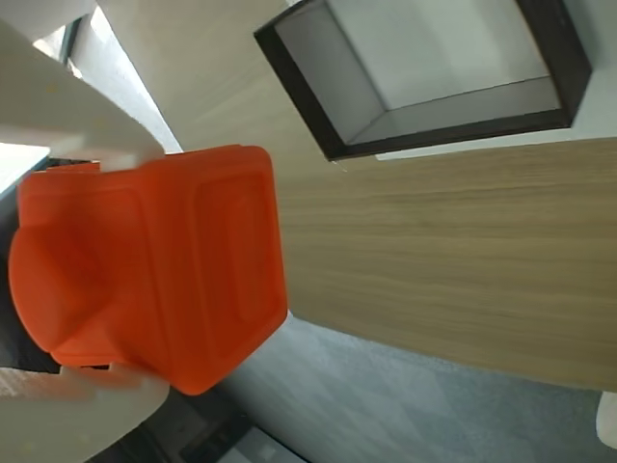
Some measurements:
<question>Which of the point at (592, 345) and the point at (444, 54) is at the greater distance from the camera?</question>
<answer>point at (592, 345)</answer>
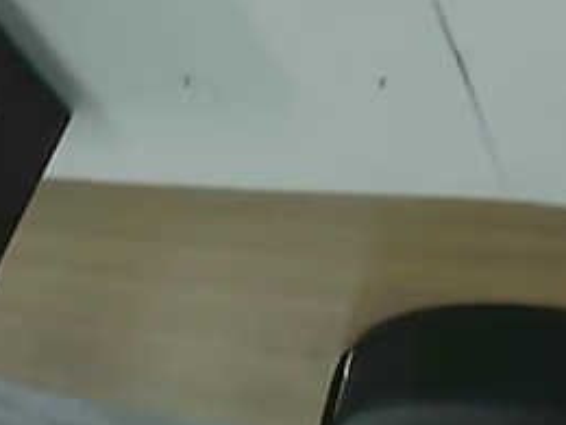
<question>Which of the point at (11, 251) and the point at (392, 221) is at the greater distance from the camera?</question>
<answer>point at (11, 251)</answer>
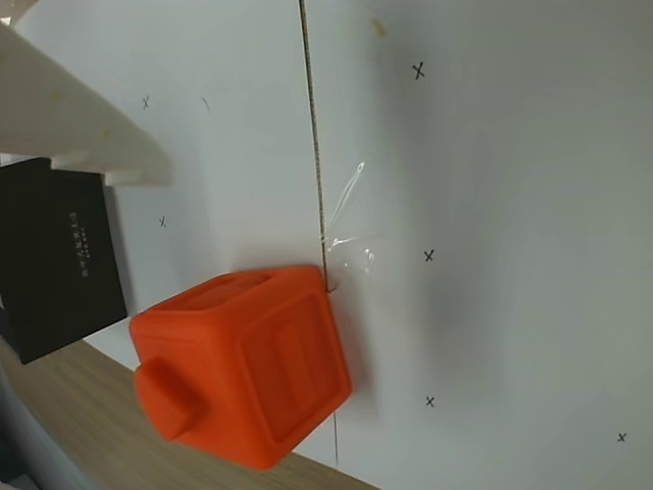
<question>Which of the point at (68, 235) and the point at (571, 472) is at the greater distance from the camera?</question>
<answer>point at (68, 235)</answer>
